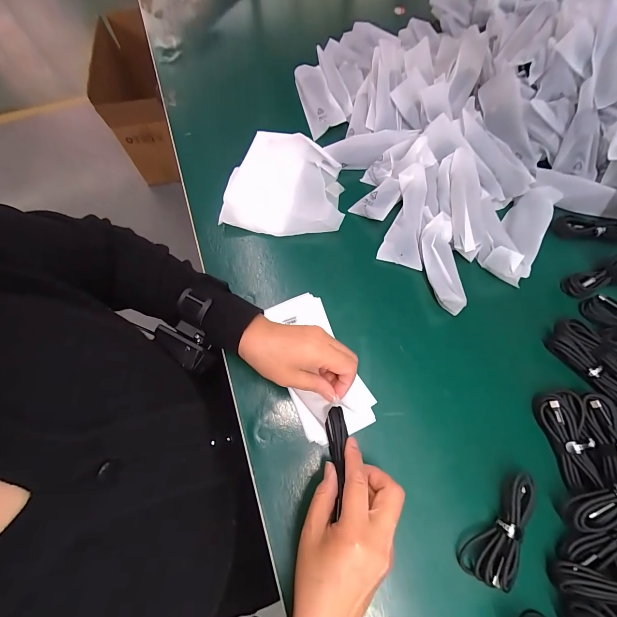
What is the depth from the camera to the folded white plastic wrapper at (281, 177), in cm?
49.0
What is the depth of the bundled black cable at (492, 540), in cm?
31.8
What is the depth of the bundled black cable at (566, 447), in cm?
34.2
